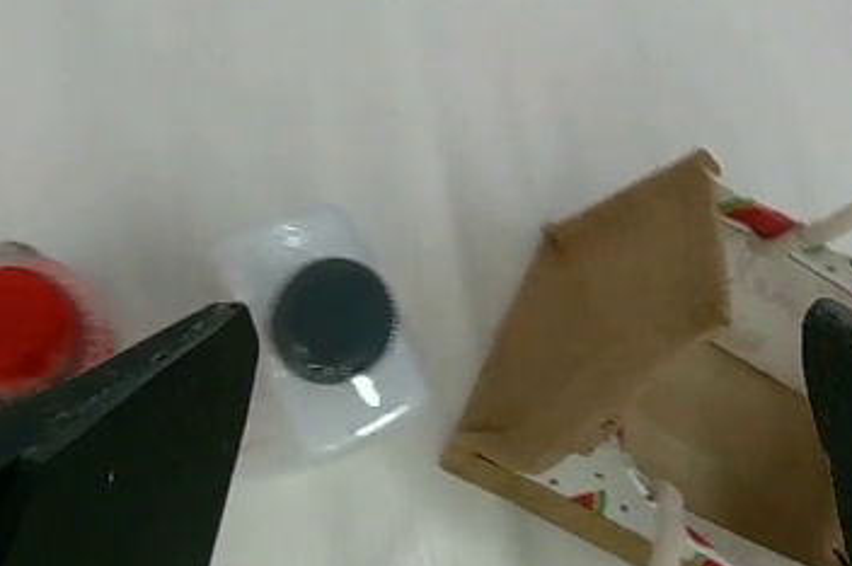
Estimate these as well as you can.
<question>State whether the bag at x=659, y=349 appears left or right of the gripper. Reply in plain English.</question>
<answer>To center on the bag at x=659, y=349, the arm must translate right.</answer>
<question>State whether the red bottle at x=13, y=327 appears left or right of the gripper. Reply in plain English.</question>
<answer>To center on the red bottle at x=13, y=327, the arm must translate left.</answer>
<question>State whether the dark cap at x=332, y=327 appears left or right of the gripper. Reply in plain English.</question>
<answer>To center on the dark cap at x=332, y=327, the arm must translate left.</answer>
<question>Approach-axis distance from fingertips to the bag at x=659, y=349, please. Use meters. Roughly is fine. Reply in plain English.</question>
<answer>Along where the gripper points, the separation between its tips and the bag at x=659, y=349 is 0.11 m.</answer>
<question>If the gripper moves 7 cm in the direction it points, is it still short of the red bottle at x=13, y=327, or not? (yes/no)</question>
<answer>No.</answer>
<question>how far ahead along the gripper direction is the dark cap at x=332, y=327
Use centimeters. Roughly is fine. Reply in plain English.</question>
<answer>Projected onto the approach axis, the distance from the fingertips to the dark cap at x=332, y=327 comes to 7 cm.</answer>
